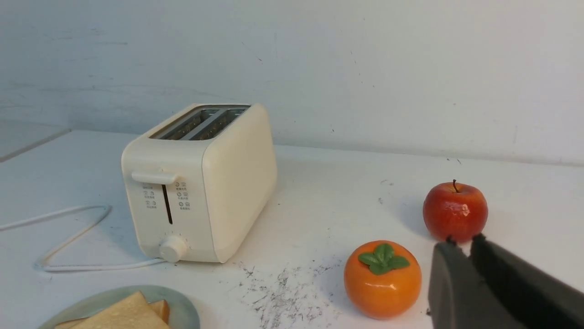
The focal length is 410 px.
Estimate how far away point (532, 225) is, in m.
0.572
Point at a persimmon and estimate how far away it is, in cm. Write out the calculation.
Position in the image: (382, 267)
Opposite edges: (344, 280), (421, 280)
Size in pixels = 421 - 344 = 77 px
Physical size ≈ 8.0 cm
Depth = focal length × physical size / size in pixels = 410 × 8.0 / 77 = 42.6 cm
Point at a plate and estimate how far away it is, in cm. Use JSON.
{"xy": [175, 298], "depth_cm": 49.0}
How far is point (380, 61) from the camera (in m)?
0.768
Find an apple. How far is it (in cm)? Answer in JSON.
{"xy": [455, 210], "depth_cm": 51.3}
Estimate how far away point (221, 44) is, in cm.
87.3
